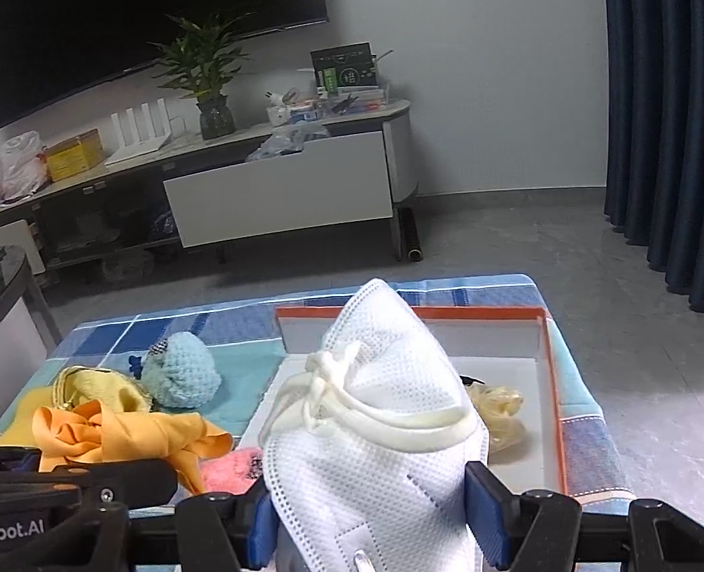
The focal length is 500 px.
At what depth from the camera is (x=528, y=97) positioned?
1474 millimetres

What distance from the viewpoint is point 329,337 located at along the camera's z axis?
0.14m

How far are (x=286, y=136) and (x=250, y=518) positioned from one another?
1.23 m

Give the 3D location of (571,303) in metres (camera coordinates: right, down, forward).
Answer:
(0.523, 0.031, 1.120)

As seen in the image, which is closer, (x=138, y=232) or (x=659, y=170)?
(x=659, y=170)

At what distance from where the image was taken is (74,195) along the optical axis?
1.42 m

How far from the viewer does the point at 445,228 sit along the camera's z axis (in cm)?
159.0

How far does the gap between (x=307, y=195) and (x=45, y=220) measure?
93.9 cm

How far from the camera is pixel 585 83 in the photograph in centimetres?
141.4

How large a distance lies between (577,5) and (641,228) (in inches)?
28.92

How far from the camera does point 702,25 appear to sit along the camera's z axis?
0.76 meters

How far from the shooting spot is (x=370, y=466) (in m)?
0.11

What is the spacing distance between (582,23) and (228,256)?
4.576 ft

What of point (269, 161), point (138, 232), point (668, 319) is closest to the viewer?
point (668, 319)

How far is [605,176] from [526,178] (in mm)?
292

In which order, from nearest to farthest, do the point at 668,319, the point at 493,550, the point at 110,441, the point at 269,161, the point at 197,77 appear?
the point at 493,550 < the point at 110,441 < the point at 668,319 < the point at 269,161 < the point at 197,77

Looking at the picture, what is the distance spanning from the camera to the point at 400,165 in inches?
51.67

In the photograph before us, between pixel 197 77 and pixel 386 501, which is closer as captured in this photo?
pixel 386 501

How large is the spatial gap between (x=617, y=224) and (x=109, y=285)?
1713 millimetres

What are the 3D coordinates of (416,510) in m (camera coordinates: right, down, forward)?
(0.015, 0.052, 0.109)

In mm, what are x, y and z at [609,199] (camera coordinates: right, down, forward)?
(806, -296, 1425)

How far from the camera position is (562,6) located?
1.30 m

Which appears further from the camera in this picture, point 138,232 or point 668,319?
point 138,232
